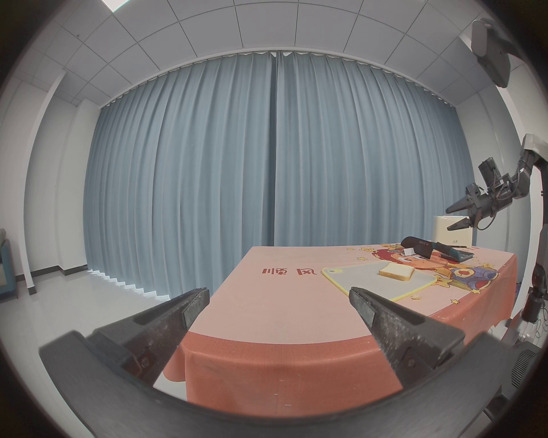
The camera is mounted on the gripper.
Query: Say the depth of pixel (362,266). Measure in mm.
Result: 384 mm.
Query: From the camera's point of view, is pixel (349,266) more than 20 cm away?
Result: Yes.
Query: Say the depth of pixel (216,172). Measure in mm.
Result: 1208 mm.
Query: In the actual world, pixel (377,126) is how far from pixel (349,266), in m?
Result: 1.530 m.
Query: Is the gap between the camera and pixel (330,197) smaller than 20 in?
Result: No.
